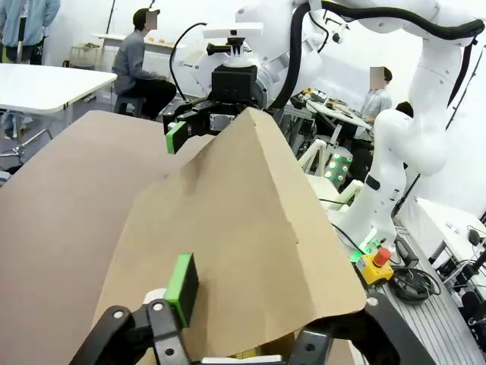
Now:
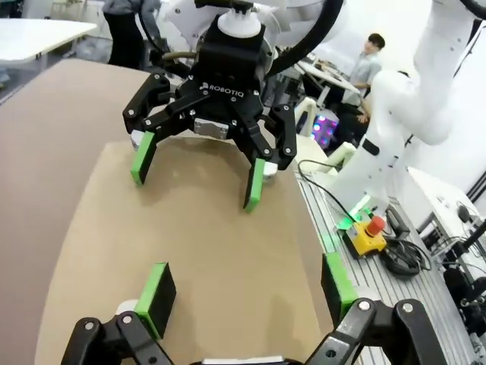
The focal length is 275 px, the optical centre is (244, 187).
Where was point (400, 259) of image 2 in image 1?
[409, 286]
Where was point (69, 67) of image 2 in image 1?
[96, 118]
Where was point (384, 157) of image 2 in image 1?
[385, 191]
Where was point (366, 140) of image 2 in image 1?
[369, 176]
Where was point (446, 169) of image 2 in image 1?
[459, 195]
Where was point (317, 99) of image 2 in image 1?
[330, 138]
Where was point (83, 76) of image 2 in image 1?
[110, 128]
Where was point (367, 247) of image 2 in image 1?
[375, 277]
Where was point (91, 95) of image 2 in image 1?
[119, 146]
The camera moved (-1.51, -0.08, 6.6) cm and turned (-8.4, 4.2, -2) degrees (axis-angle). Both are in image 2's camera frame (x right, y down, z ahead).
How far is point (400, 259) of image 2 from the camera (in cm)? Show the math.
Match in image 1: (409, 286)
Lens distortion: too large to triangulate
Estimated depth ≈ 63.9 cm
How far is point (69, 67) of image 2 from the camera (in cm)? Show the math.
Match in image 1: (96, 118)
Lens distortion: too large to triangulate
Estimated depth ≈ 54.2 cm
